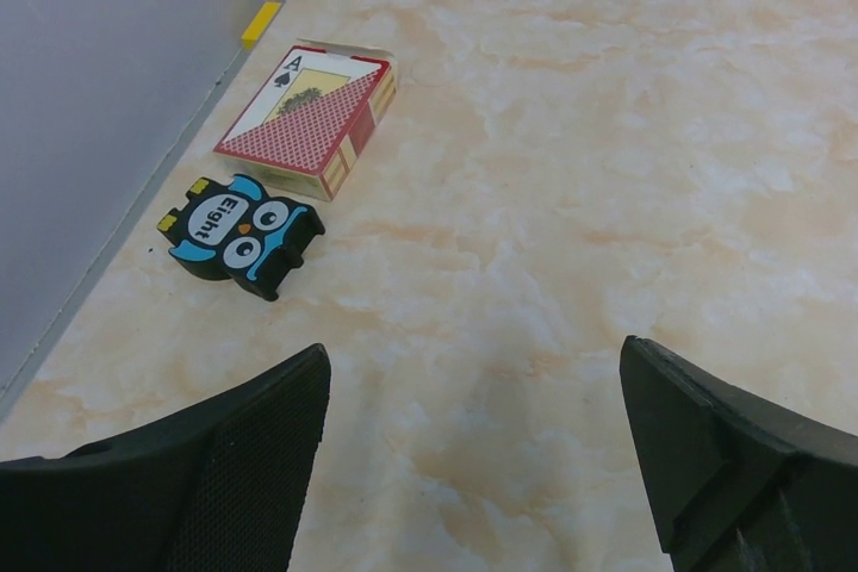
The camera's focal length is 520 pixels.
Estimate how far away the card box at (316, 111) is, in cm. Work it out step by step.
Actual size: about 7.0 cm
Opposite edges: (265, 81), (367, 141)
Apparent size = sqrt((367 - 265)^2 + (141 - 81)^2) = 118 px
Depth = focal length * actual size / apparent size = 520 * 7.0 / 118 = 30.8 cm
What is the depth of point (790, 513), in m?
0.069
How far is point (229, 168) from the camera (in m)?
0.282
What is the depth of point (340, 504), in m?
0.201
